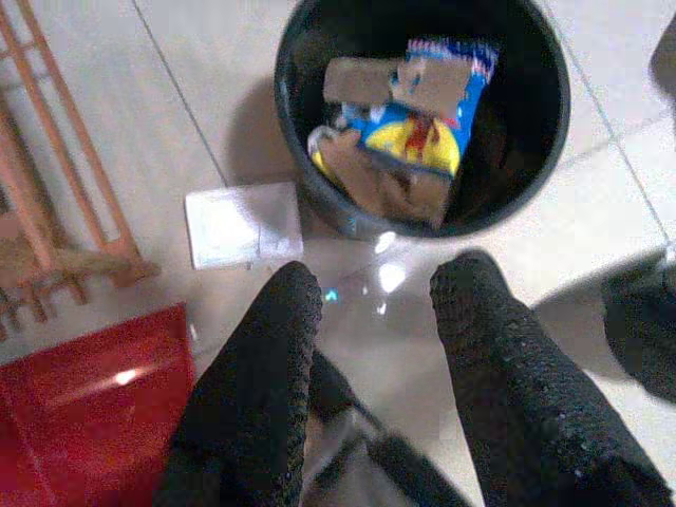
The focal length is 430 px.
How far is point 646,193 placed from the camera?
651mm

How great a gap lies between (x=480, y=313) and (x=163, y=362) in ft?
1.830

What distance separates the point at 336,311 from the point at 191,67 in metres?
0.395

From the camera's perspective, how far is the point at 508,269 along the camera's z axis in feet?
2.026

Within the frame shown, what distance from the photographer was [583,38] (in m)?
0.660

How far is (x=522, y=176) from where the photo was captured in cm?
39.1

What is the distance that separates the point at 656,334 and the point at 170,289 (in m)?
0.518

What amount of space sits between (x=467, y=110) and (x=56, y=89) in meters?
0.517

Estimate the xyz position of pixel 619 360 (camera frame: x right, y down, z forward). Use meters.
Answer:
(0.198, 0.077, 0.305)

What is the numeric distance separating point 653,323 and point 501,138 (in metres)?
0.255

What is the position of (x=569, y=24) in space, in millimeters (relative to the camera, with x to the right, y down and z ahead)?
(352, -352, 658)

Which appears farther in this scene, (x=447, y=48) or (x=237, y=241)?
(x=237, y=241)

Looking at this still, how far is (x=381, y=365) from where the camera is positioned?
59.0cm

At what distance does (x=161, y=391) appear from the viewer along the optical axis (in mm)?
551

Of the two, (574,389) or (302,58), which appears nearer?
(574,389)

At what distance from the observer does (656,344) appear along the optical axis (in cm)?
26.3

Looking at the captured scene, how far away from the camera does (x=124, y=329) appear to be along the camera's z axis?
55.2 centimetres

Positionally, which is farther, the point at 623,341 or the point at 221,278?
the point at 221,278

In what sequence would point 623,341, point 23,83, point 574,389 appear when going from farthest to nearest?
1. point 23,83
2. point 623,341
3. point 574,389

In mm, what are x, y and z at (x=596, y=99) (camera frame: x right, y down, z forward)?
(393, -237, 659)

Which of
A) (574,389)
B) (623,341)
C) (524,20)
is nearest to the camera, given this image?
(574,389)

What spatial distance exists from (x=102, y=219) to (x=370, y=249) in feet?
1.165

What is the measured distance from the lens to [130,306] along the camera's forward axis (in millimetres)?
558
